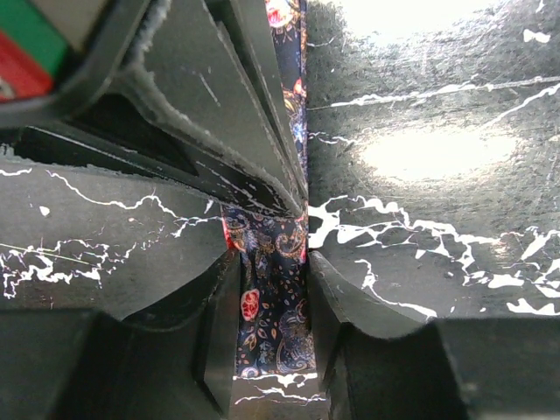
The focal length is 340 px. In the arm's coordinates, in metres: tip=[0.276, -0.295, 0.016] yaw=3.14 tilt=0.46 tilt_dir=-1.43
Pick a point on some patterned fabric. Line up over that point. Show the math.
Patterned fabric: at (275, 345)
Where the gripper would land: (276, 257)
Offset right in the image ≈ 0.001 m
Offset up in the image ≈ -0.027 m
Image right, in the arm's axes = (cos(yaw), sin(yaw)) = (cos(3.14), sin(3.14)) = (-1.000, 0.002)
Image up, in the arm's axes = (-sin(yaw), cos(yaw)) = (-0.002, -1.000)
Move = offset right × image right + offset up × image up = 0.001 × (-1.000, 0.002) + (-0.027) × (-0.002, -1.000) = (-0.001, 0.027) m
Goal = tip + move = (0.276, -0.295) + (-0.001, 0.027) = (0.275, -0.268) m
Distance to move = √((-0.001)² + 0.027²) = 0.027 m
Lined up already (within 0.02 m)? 0.027 ≥ 0.02, so no
